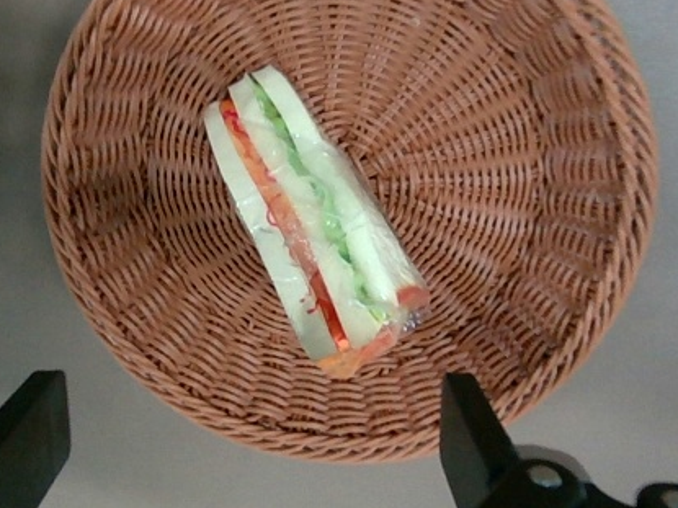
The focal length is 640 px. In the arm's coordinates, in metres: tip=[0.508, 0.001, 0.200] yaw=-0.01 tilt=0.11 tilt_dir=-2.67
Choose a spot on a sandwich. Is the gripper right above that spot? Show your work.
Sandwich: pixel (312, 240)
Going straight down, the gripper lands at: (299, 256)
Offset right in the image ≈ 0.005 m
Offset up in the image ≈ 0.006 m
Image right, in the arm's axes = (cos(yaw), sin(yaw)) = (cos(-0.01), sin(-0.01)) = (1.000, -0.010)
Image up, in the arm's axes = (-sin(yaw), cos(yaw)) = (0.010, 1.000)
Move = offset right × image right + offset up × image up = 0.005 × (1.000, -0.010) + 0.006 × (0.010, 1.000) = (0.005, 0.006) m
Target = tip + move = (0.508, 0.001) + (0.005, 0.006) = (0.513, 0.007) m
Distance to move = √(0.005² + 0.006²) = 0.008 m
Lined up (within 0.02 m)? 0.008 < 0.02, so yes
